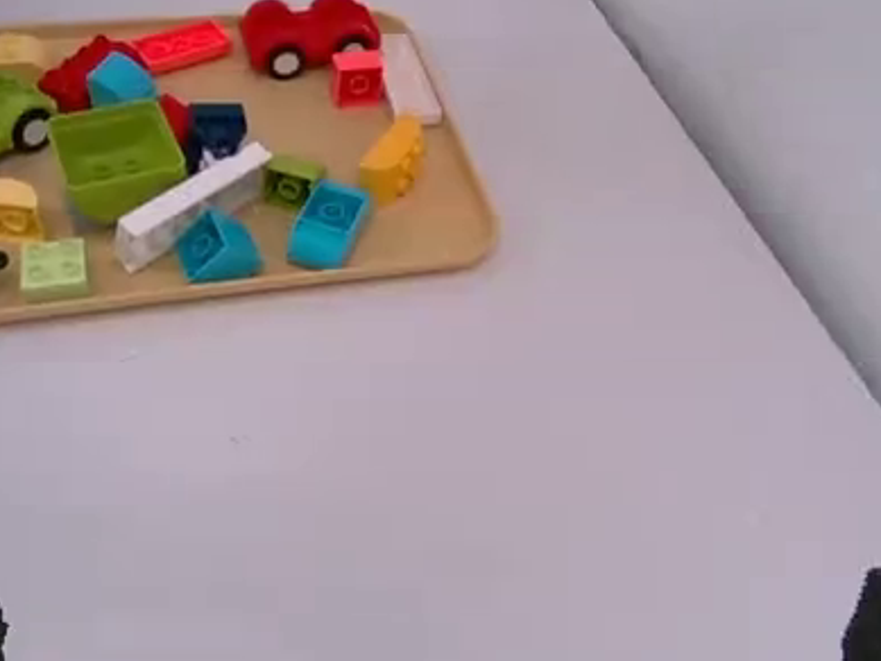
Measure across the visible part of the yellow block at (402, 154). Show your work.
True size ≈ 5.3 cm
Edge pixels: (368, 192), (423, 132)
Apparent size = √((423 − 368)² + (192 − 132)²) = 81 px
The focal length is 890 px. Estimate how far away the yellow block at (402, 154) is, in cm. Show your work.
Depth = focal length × true size / apparent size = 890 × 5.3 / 81 = 58.2 cm
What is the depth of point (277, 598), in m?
0.383
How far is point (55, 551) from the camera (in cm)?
38.5
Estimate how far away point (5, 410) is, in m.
0.428
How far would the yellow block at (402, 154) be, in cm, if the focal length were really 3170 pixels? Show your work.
Depth = focal length × true size / apparent size = 3170 × 5.3 / 81 = 207.4 cm
